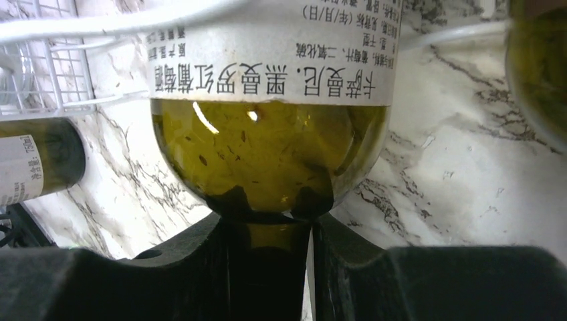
### From the wrist camera view, how far is the wine bottle located at (x=267, y=154) from the fingertips (inches)?
2.9 inches

